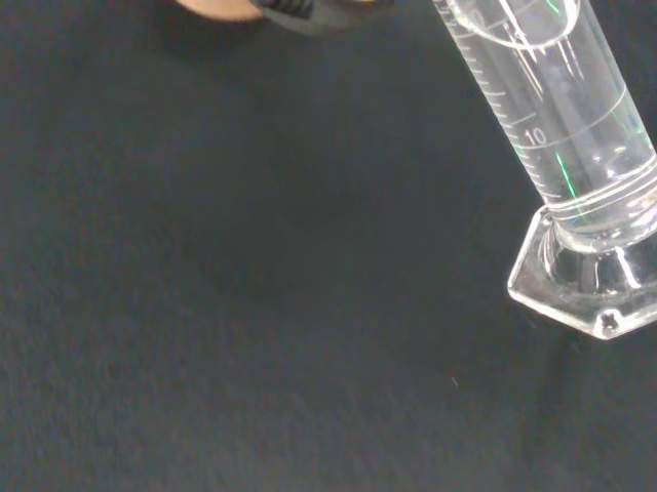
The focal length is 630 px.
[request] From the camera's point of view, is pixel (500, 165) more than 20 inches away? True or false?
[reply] False
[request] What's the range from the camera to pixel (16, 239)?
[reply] About 10.2 inches
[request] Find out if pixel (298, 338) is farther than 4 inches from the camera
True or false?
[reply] True
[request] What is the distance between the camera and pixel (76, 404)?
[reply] About 9.9 inches
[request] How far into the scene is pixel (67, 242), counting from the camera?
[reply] About 10.2 inches
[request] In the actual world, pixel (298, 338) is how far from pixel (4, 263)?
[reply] About 4.9 inches
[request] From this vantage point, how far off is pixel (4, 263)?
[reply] About 10.2 inches
